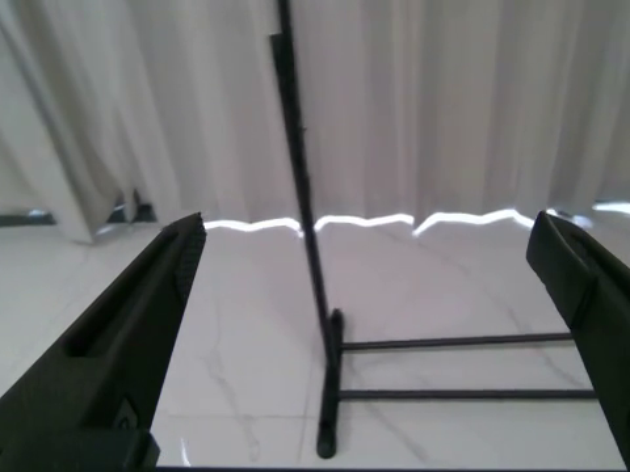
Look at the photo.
(1) Say whether the point at [383, 425] sits closer to the lens than the point at [13, 230] does. Return JSON.
Solution: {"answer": true}
(2) Is the point at [483, 350] or is the point at [99, 137] the farther one from the camera? Return JSON.
Solution: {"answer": "point at [99, 137]"}
(3) For this image, is the point at [148, 188] less than 3000 millimetres away from the camera? Return JSON.
Solution: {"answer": true}
